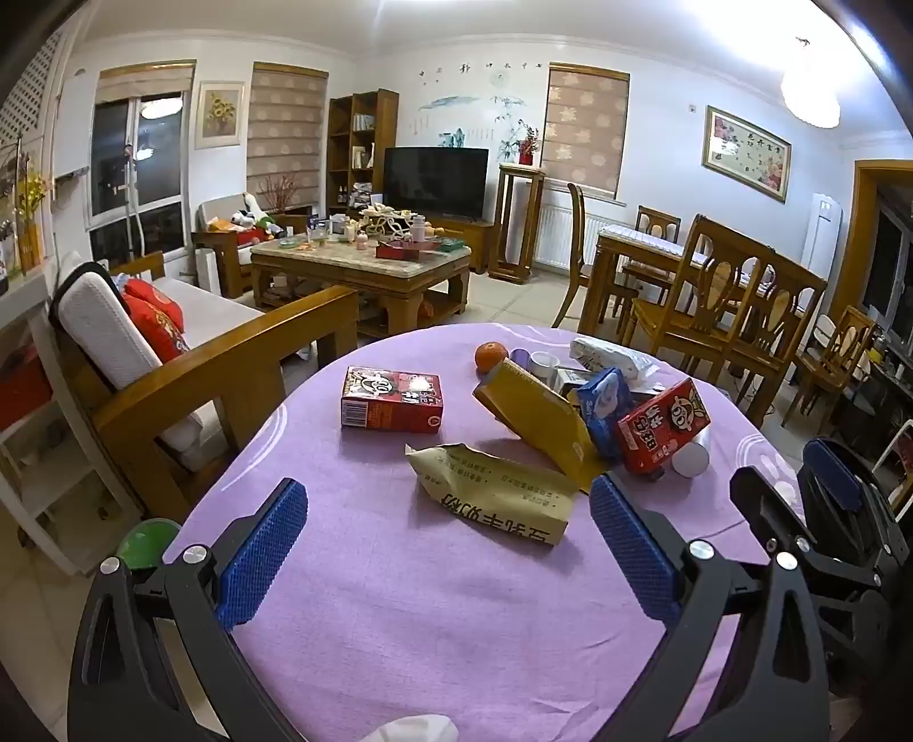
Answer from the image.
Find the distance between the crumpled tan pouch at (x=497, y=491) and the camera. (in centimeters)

23.7

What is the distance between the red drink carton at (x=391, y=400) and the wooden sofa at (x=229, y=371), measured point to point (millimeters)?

650

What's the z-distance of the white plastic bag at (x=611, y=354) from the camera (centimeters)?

30.7

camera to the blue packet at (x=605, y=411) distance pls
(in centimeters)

29.4

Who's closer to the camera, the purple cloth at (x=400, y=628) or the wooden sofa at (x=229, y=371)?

purple cloth

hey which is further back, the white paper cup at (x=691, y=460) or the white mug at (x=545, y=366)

white mug

